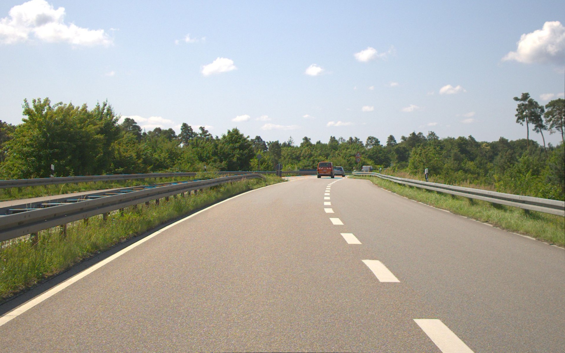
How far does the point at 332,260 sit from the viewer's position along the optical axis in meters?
15.8

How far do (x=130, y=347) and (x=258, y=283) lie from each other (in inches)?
181

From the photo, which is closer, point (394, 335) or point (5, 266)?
point (394, 335)

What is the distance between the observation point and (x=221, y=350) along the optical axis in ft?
27.1

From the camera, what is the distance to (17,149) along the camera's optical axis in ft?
199

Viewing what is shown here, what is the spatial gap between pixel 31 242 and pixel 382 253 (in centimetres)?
598

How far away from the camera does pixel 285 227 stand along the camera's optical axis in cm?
2371

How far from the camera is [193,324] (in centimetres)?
951

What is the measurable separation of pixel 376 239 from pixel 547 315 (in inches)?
389

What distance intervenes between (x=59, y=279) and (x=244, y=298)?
2913mm

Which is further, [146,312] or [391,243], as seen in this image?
[391,243]

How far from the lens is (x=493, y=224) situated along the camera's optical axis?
2616 cm

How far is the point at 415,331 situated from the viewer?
924 cm

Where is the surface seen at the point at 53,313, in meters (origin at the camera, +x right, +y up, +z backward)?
(-2.29, -1.41, -10.19)

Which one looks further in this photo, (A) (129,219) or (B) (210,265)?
(A) (129,219)

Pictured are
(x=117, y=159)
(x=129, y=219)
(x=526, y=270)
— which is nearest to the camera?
(x=526, y=270)

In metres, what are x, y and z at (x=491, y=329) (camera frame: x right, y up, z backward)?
(1.97, -1.46, -9.44)

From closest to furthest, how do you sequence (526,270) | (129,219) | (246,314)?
(246,314) < (526,270) < (129,219)

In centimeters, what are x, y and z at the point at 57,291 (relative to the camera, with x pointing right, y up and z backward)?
(-261, -138, -1180)

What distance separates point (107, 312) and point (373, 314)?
8.85 feet

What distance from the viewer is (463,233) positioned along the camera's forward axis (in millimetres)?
22488

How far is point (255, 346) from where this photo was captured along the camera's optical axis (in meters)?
8.41

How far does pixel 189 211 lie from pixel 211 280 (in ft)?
51.5
